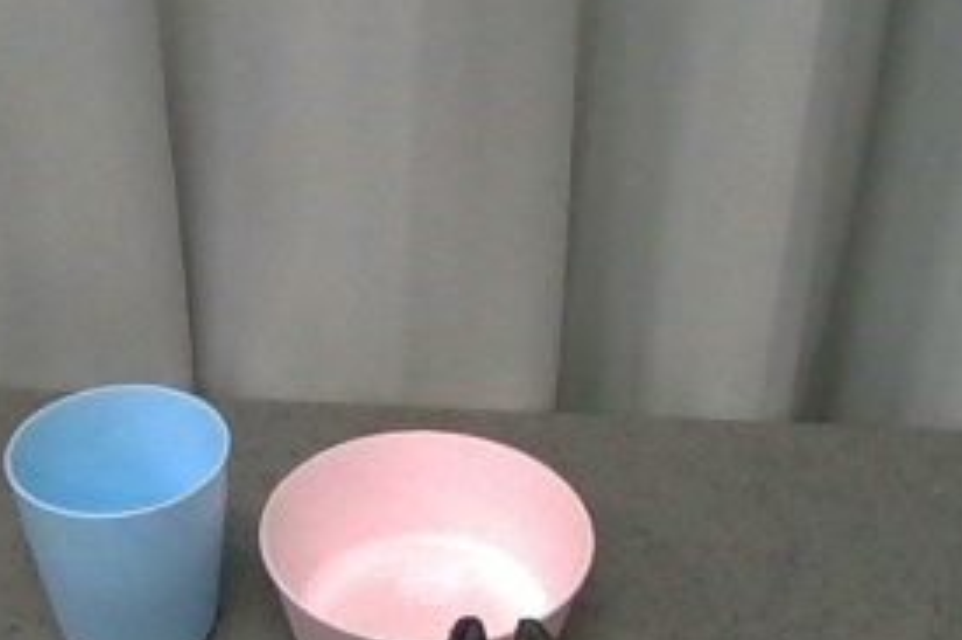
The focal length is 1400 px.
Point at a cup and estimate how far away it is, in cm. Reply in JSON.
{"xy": [117, 473], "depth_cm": 52.1}
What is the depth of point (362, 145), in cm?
58.7
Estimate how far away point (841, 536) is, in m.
0.569
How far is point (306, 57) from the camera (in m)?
0.571
